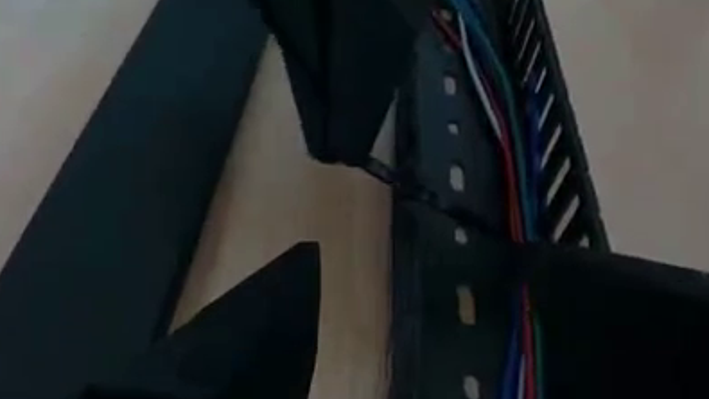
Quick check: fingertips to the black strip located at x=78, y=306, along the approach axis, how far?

41 mm

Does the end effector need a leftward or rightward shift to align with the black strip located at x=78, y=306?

left

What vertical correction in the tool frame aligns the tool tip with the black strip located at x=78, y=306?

36 mm down

